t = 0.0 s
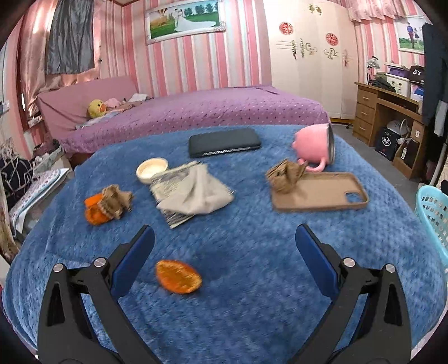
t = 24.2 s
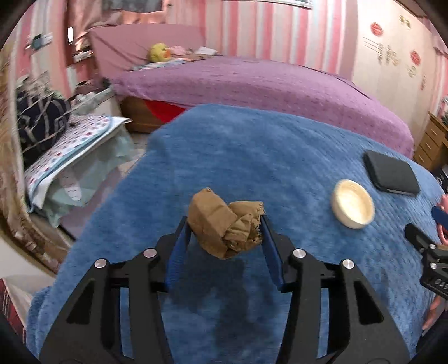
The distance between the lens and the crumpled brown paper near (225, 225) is ninety-one millimetres.
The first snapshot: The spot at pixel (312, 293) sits one hundred thirteen millimetres from the camera.
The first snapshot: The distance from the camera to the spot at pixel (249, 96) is one thousand one hundred twenty-four millimetres.
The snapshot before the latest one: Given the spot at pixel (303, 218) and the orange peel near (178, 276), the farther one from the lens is the spot at pixel (303, 218).
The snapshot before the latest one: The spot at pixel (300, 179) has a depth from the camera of two hundred forty-nine millimetres.
